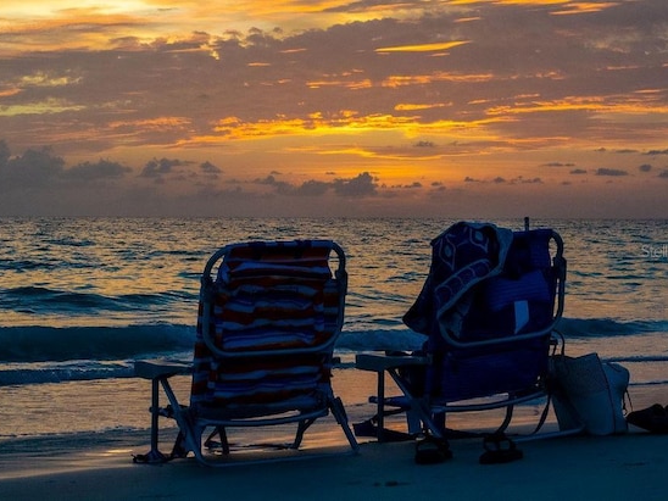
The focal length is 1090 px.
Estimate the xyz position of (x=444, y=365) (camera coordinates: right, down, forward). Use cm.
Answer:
(58, 60, 573)

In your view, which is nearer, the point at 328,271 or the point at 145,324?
the point at 328,271

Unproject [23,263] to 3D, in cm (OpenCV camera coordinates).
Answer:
(-905, 39, 3180)

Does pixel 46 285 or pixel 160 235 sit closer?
pixel 46 285

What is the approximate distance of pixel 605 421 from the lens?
6078 mm

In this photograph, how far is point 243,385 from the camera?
5.49 meters

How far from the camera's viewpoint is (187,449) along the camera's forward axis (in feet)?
18.5

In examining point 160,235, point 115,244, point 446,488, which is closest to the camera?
point 446,488

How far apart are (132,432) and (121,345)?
28.7 feet

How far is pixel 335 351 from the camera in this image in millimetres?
15899

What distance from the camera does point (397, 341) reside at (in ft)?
58.1

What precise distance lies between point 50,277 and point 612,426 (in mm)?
23494

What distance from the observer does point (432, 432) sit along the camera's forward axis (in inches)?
225

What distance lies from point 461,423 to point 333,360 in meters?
2.68

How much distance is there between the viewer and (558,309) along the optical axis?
6165 mm

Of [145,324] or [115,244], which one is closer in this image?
[145,324]

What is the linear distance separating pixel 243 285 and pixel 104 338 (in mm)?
12043

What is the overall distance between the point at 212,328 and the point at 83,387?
6179mm

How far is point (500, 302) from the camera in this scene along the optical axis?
5759mm

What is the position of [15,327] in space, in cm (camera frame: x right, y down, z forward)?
(-504, 121, 1723)

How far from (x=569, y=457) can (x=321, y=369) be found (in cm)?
133

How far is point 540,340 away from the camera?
19.5ft

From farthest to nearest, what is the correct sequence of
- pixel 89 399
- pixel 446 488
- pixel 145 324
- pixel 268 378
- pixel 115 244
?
pixel 115 244 > pixel 145 324 > pixel 89 399 > pixel 268 378 > pixel 446 488
